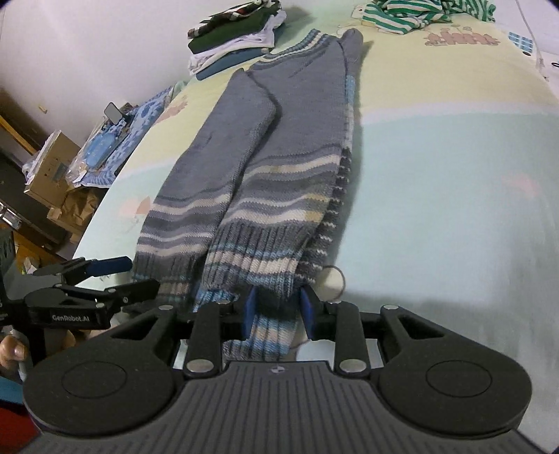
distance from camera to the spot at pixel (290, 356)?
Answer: About 15.4 centimetres
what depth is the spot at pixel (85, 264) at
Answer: About 23.3 centimetres
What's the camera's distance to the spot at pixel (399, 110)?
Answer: About 22.1 centimetres
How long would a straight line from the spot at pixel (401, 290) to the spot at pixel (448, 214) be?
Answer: About 6.3 centimetres
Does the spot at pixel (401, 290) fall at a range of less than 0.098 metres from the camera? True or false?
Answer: False
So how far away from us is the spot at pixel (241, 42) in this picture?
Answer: About 47.2 centimetres
